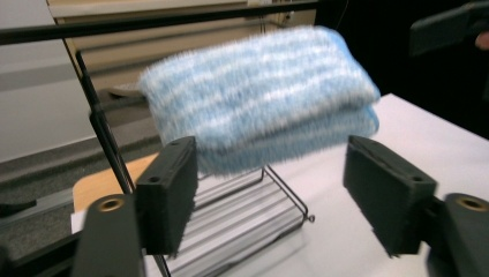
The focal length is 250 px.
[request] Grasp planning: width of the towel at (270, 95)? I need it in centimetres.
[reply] 8.0 cm
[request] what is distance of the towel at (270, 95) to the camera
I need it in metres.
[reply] 0.139 m
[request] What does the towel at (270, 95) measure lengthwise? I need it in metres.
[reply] 0.130 m
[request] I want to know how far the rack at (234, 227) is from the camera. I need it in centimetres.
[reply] 37.1 cm
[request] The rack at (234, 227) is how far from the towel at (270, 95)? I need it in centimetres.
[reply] 28.2 cm
